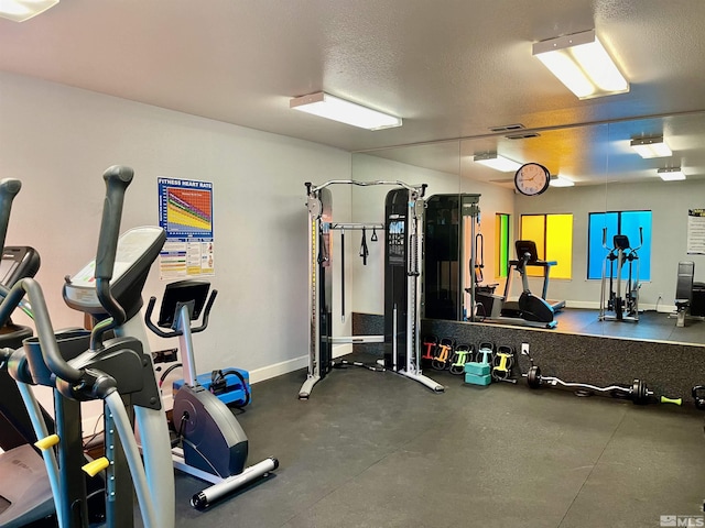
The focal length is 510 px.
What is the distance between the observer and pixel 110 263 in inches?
56.0

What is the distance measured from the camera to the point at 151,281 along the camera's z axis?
424 cm

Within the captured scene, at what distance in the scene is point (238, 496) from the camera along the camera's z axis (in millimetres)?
2943

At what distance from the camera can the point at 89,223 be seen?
12.4ft

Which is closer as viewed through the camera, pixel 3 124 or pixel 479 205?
pixel 3 124

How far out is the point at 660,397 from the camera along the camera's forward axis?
4.54m

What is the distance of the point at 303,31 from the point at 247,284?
2.92m

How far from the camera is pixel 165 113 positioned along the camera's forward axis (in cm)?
427

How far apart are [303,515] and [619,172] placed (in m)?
5.60

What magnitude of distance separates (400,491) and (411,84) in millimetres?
2670

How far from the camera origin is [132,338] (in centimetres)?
168

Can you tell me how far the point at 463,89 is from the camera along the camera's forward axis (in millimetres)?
3725

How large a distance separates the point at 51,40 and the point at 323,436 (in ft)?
10.1

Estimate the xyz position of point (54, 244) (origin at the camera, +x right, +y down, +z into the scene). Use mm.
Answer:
(-2091, -135, 3574)

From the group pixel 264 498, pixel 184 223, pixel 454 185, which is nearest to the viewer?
pixel 264 498

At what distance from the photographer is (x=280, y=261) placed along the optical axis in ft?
17.9

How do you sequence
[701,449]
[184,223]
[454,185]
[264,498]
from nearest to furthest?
[264,498], [701,449], [184,223], [454,185]

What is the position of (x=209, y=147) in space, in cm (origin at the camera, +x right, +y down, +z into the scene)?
(-131, -106, 466)

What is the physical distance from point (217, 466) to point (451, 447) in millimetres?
1609

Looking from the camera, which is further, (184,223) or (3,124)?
(184,223)

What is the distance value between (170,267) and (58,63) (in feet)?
5.86

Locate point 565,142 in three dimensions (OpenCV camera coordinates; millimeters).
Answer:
(2250, -1285, 5375)

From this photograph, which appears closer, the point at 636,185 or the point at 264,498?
the point at 264,498
